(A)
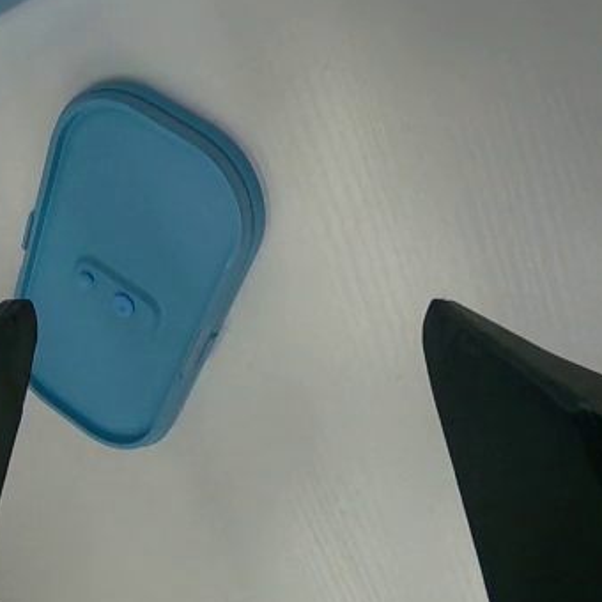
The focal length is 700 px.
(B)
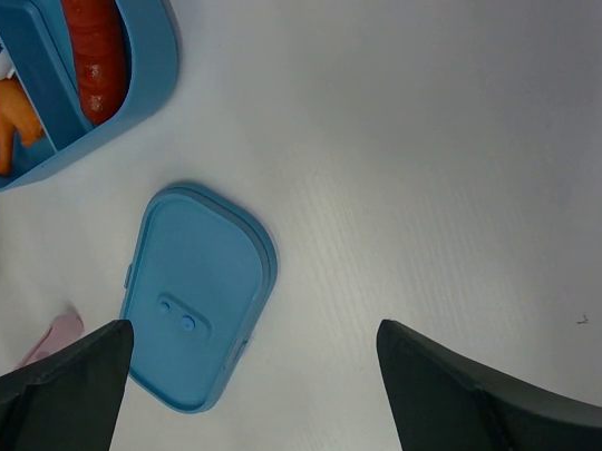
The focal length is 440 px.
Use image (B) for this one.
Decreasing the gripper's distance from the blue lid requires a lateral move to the left.
